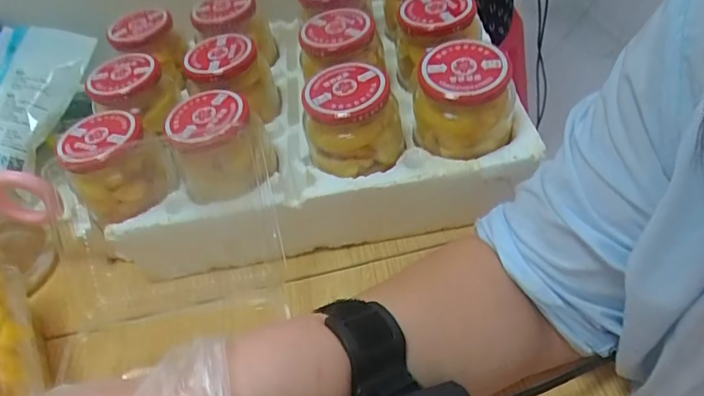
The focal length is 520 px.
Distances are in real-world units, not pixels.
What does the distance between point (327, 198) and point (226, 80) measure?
163 millimetres

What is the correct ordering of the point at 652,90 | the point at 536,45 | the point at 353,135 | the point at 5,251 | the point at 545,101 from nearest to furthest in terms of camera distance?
the point at 652,90, the point at 353,135, the point at 5,251, the point at 536,45, the point at 545,101

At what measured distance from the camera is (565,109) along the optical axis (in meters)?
1.334

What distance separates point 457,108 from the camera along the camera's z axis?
0.396m

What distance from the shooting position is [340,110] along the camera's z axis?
1.305 feet

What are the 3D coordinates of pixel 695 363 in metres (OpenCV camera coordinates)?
(0.172, 0.083, 0.259)

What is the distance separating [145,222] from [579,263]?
1.109ft

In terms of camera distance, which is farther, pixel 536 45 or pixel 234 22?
pixel 536 45

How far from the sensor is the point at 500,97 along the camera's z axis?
1.302 ft

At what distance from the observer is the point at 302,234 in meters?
0.461

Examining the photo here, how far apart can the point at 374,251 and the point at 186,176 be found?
7.03 inches

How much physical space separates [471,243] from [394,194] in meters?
0.094

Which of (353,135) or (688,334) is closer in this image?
(688,334)

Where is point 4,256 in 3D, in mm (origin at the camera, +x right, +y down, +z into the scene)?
(-359, 60, 536)

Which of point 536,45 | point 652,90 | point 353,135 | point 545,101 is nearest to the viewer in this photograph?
point 652,90

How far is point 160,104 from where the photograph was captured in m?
0.504

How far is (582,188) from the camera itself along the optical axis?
30.0 cm

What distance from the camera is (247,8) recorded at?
0.539 m

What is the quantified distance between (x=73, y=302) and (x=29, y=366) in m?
0.113

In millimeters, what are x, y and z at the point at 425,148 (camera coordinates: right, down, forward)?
(62, -43, 442)

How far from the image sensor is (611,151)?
0.922 ft

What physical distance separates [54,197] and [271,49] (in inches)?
10.62

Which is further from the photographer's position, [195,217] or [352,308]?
[195,217]
